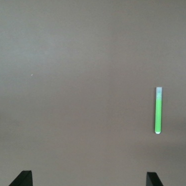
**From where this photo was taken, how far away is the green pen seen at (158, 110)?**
Estimated at 0.545 metres.

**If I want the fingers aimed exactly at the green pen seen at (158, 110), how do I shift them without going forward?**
0.168 metres to the right and 0.001 metres up in the gripper frame.

